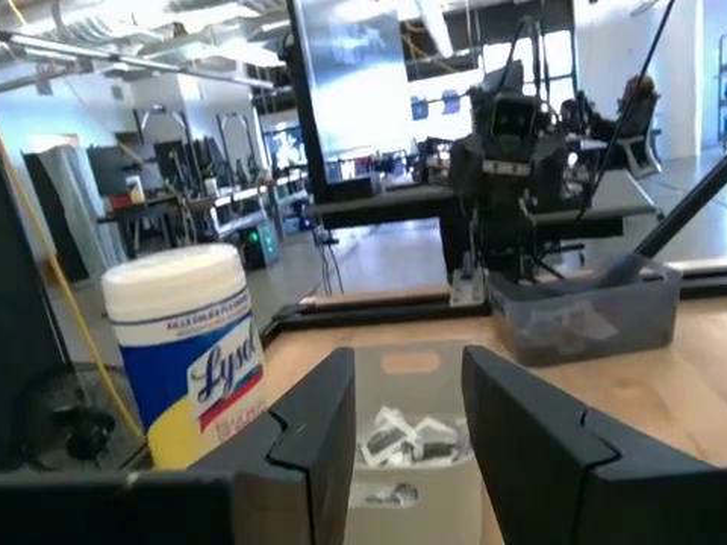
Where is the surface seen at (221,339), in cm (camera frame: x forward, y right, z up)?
(36.6, -10.6, -5.1)

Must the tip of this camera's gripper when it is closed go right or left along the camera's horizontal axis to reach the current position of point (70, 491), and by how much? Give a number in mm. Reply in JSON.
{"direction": "left", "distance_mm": 31}

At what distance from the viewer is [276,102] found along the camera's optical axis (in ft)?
17.92

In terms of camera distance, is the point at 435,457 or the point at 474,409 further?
the point at 435,457

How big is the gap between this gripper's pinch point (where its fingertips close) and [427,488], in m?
0.22

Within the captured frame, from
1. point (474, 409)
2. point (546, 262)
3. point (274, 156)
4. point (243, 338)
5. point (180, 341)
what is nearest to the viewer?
point (474, 409)

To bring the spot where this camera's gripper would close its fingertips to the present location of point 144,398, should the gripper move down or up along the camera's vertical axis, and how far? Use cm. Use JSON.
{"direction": "down", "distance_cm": 7.4}

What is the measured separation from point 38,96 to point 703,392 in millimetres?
6016

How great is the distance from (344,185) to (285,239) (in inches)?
170.56

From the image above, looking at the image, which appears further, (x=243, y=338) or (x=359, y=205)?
(x=359, y=205)

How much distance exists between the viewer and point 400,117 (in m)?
1.53

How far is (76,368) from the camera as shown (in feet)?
6.65

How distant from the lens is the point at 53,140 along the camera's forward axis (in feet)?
16.35

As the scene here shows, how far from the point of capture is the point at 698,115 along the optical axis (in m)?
4.68

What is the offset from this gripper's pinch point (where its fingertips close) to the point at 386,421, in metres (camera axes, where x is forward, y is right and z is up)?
(0.355, 0.013, -0.122)

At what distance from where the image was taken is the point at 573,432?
6.7cm

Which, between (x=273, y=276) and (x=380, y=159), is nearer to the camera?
(x=380, y=159)

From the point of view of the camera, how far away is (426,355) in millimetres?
500

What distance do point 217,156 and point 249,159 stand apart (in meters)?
0.35

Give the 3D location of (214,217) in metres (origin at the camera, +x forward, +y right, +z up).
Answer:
(5.045, -1.540, 0.569)

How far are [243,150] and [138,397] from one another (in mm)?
5336

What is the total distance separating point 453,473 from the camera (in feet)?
0.97

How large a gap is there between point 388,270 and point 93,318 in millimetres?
2652

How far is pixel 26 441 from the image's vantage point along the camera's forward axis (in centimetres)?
196.6

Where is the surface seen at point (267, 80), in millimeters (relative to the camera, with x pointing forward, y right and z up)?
(5435, -1070, 2124)

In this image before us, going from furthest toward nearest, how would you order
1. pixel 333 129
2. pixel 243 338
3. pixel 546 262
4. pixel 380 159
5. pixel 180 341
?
pixel 380 159 > pixel 333 129 > pixel 546 262 > pixel 243 338 > pixel 180 341

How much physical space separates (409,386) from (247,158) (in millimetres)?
5256
